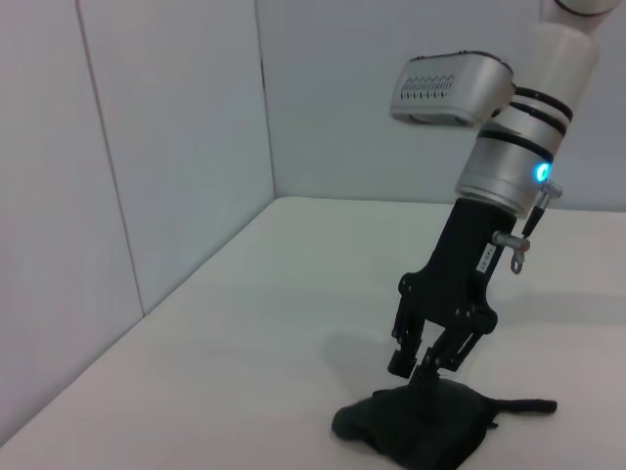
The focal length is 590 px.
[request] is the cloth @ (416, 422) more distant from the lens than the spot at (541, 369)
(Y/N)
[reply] N
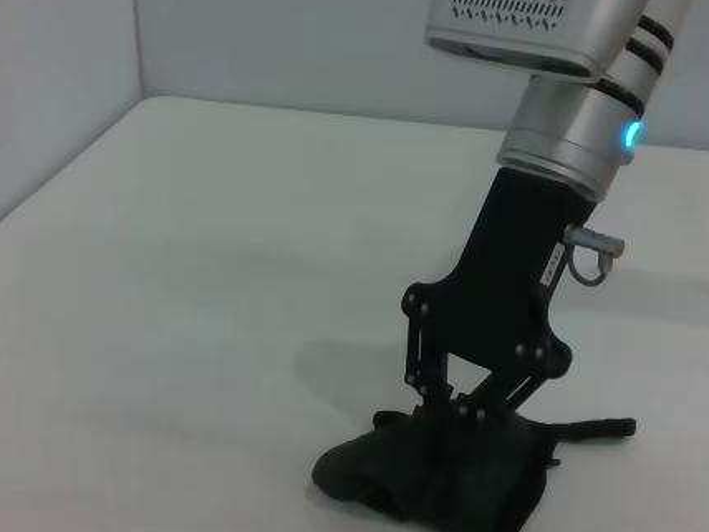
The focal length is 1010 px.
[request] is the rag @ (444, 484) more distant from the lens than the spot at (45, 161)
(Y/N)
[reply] N
